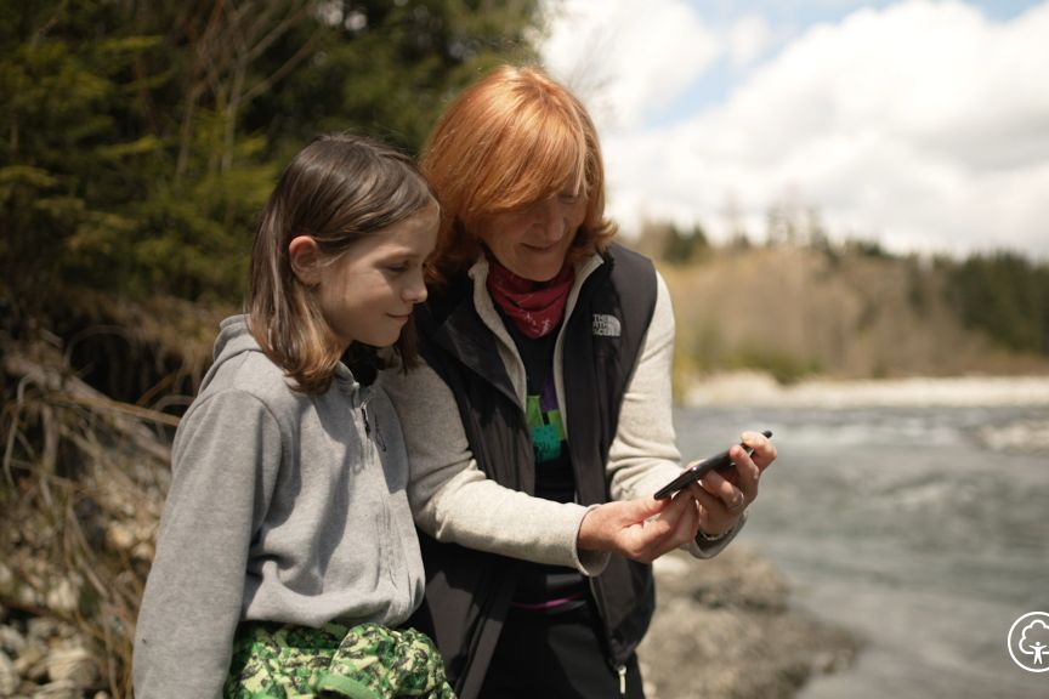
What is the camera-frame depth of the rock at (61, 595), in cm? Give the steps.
Opposite edges: (64, 577), (64, 612)
True size across the line of sight ≈ 11.9 cm
Apparent size = 612 − 577 = 35 px
Focal length ≈ 950 px
Depth = focal length × true size / apparent size = 950 × 11.9 / 35 = 323.0 cm
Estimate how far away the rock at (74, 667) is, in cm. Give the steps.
Opposite edges: (46, 667), (95, 667)
True size across the line of sight ≈ 15.5 cm
Apparent size = 95 − 46 = 49 px
Depth = focal length × true size / apparent size = 950 × 15.5 / 49 = 300.5 cm
